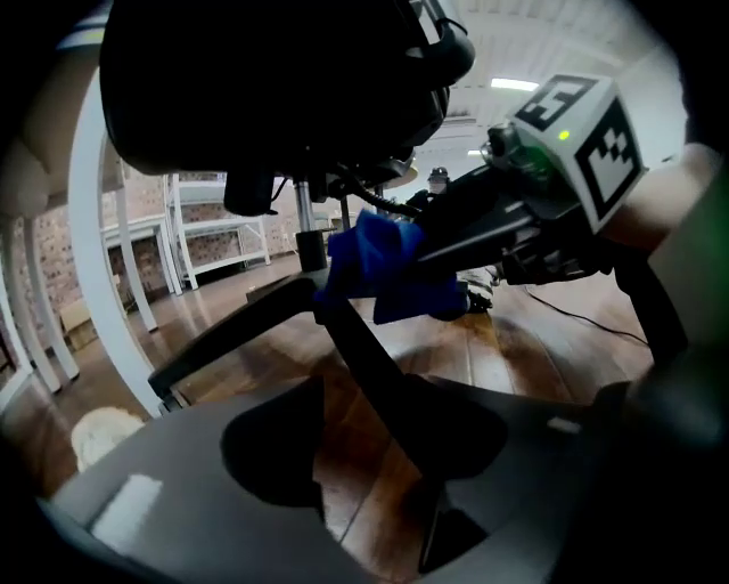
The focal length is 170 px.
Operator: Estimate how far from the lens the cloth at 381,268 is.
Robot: 0.117 metres
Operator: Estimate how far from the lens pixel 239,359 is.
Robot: 0.329 metres
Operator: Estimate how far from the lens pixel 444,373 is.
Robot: 0.252 metres
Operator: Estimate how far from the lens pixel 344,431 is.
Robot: 0.184 metres
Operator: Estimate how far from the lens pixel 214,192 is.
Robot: 1.499 metres
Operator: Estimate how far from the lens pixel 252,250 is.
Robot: 2.379 metres
